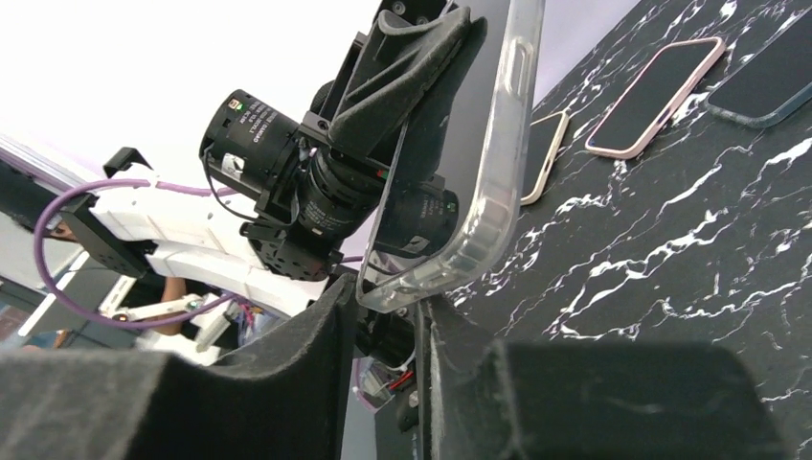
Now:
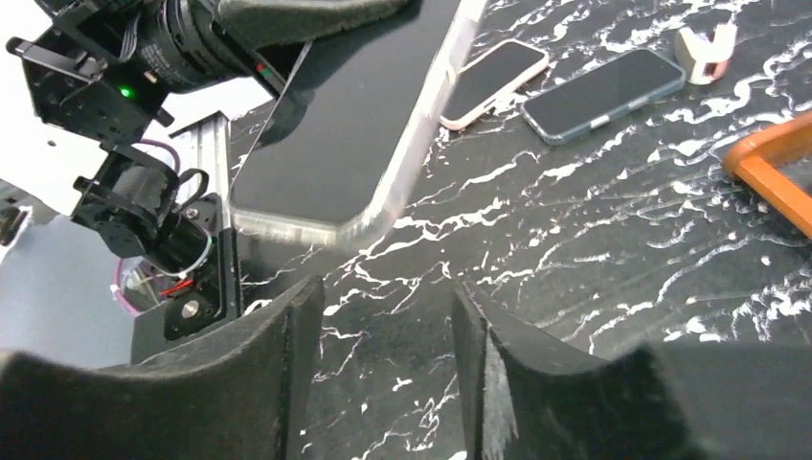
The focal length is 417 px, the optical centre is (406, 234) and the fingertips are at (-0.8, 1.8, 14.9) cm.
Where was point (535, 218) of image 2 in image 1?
[774, 218]
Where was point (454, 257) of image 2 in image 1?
[674, 290]
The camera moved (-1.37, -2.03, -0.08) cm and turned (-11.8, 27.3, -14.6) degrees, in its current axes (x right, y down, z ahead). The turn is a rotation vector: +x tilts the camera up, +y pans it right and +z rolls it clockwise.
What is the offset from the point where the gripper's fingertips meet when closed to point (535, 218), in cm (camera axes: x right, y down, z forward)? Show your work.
In image 1: (774, 218)
Lens distortion: small
Without the rotation = (774, 218) rotated by (11.8, -27.3, 14.6) degrees = (518, 195)
Parallax in y = 195 - 218 = -23 px
Pixels from centre = 195 - 234 = -39 px
Depth = (focal length * move down - pixels from centre * move ahead) / parallax = (417 * (-2.03) - (-39) * (-0.08)) / (-23) = (-846.51 - 3.12) / (-23) = -849.63 / (-23) = 36.9 cm
Right of the camera = (x - centre x) * depth / focal length = (535 - 406) * 36.9 / 417 = 11.4 cm
Down from the camera = (y - centre y) * depth / focal length = (218 - 234) * 36.9 / 417 = -1.4 cm
From the fingertips = (right, down, depth) - fingertips = (11.4, -1.4, 36.9) - (-0.8, 1.8, 14.9) = (12.2, -3.2, 22.0) cm
Is that point where the fingertips would close? no
